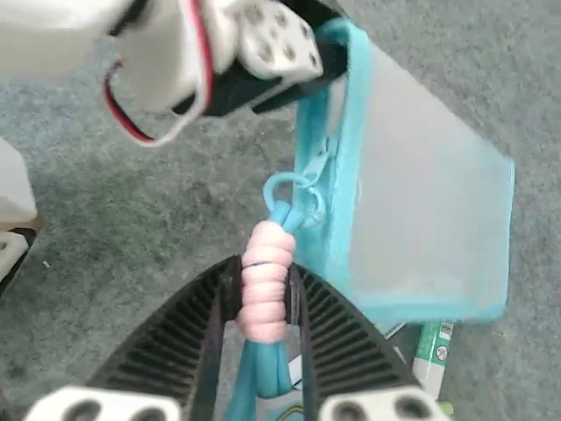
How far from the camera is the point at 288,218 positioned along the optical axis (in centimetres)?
14.9

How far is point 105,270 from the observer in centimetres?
24.6

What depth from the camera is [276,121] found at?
29.0 cm

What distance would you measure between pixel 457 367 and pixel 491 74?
254mm

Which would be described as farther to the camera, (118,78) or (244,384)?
(118,78)

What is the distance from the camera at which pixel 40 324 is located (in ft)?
0.764

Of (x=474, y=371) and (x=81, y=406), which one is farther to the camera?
(x=474, y=371)

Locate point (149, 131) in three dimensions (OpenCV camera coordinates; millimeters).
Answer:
(-94, -54, 270)

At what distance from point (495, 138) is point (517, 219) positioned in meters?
0.072

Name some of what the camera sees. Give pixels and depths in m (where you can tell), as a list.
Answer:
- pen (431, 355): 0.270 m
- pouch (421, 184)

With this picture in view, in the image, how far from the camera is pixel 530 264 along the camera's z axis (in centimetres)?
31.0

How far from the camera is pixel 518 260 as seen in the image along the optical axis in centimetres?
30.8

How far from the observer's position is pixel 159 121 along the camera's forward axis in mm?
272

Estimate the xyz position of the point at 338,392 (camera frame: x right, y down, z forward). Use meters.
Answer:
(0.010, 0.037, 0.081)

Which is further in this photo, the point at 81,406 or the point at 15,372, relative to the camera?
the point at 15,372

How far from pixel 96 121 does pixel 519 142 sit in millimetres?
335

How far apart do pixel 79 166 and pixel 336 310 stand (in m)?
0.217

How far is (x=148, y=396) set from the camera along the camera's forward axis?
7.7 centimetres
